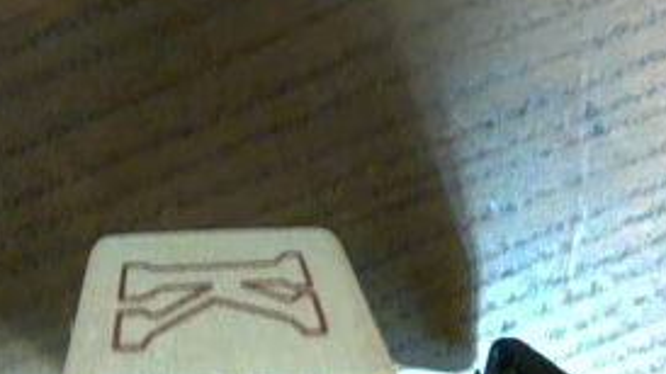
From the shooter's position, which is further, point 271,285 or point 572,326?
point 572,326

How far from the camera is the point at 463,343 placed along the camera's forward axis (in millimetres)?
106

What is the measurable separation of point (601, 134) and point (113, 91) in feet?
0.189

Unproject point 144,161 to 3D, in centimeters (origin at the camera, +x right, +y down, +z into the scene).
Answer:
(-2.2, -0.3, 8.9)

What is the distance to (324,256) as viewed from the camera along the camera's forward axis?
0.290 feet

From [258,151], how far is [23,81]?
28 millimetres

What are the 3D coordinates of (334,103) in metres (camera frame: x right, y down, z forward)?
(0.000, -0.010, 0.091)

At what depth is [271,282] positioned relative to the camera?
0.083 metres

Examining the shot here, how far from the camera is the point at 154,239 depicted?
9.0cm

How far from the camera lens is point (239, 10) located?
0.278ft

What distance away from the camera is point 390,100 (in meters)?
0.092

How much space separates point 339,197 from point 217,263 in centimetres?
1.8

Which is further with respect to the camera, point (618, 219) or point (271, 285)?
point (618, 219)

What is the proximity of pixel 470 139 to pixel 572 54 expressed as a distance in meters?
0.015

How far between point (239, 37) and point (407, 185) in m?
0.027

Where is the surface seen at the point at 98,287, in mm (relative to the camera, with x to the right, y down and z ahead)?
(-24, 10, 80)

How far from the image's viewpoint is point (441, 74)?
3.61 inches

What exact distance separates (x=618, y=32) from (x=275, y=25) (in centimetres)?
3.9

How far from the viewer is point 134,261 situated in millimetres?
85

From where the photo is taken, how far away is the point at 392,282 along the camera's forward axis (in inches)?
3.97
